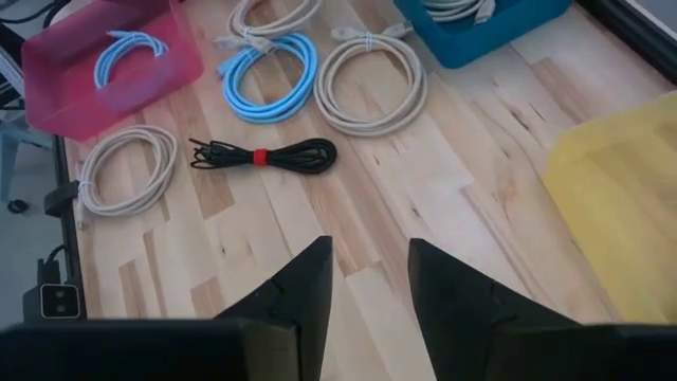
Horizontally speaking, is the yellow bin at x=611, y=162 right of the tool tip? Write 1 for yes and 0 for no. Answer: 1
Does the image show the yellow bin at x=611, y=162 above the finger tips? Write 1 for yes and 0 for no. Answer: 1
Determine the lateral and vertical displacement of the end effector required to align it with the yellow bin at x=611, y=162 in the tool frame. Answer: 26.6 cm to the right, 3.6 cm down
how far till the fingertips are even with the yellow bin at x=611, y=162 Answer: 23.8 cm
